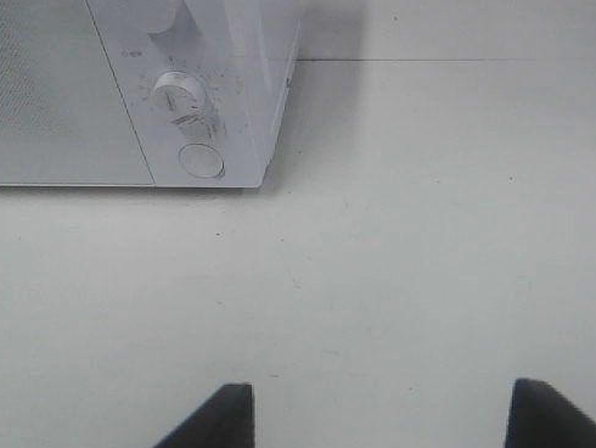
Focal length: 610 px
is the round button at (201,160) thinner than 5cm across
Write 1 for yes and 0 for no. 1
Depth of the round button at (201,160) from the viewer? approximately 0.51m
